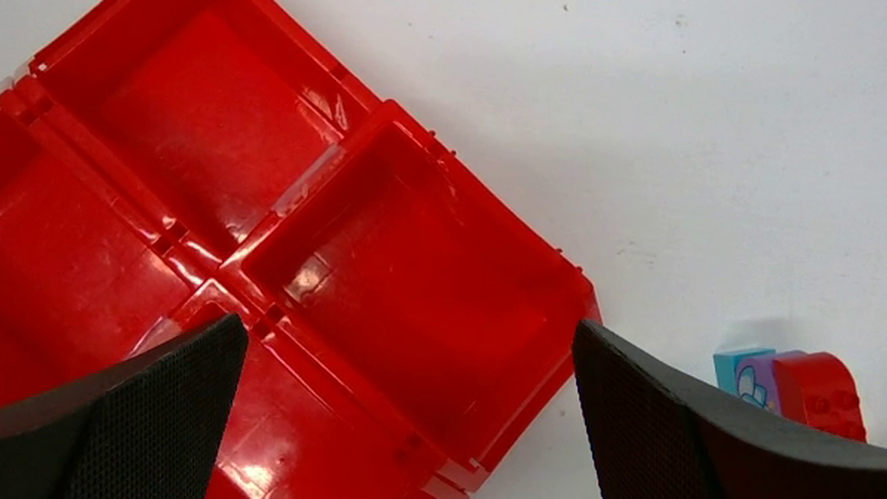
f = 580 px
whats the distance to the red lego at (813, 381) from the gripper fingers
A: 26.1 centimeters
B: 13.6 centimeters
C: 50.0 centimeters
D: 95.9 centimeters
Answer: A: 26.1 centimeters
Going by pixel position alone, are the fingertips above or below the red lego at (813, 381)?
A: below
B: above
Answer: B: above
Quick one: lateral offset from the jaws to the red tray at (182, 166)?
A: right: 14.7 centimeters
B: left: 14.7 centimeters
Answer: B: left: 14.7 centimeters
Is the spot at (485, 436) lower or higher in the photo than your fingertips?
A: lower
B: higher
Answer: A: lower
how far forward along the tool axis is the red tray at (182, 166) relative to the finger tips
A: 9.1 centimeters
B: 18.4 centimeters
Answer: B: 18.4 centimeters
